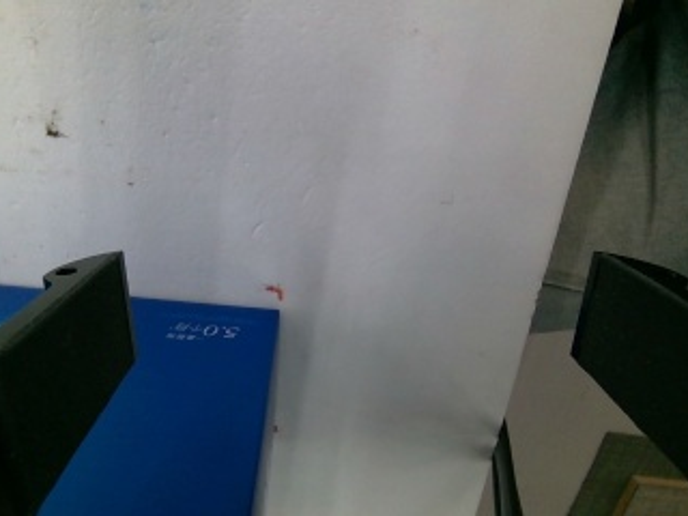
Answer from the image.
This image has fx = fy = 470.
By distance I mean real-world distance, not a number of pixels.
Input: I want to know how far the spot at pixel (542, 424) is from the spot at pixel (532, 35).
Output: 113.8 centimetres
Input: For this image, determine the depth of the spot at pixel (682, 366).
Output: 7.7 centimetres
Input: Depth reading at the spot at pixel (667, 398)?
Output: 8.0 centimetres
